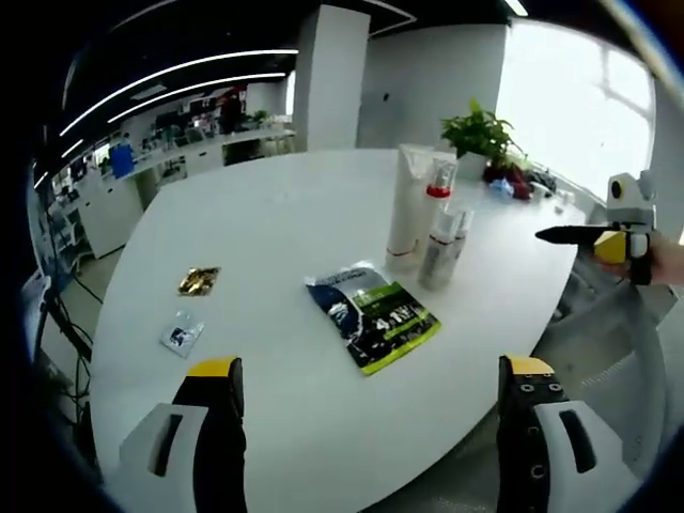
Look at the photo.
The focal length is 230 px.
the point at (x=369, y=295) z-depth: 11.6 in
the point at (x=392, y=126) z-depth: 109.5 in
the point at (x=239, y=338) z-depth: 8.9 in
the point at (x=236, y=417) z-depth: 2.4 in
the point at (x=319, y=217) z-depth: 18.3 in
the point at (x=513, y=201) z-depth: 30.0 in
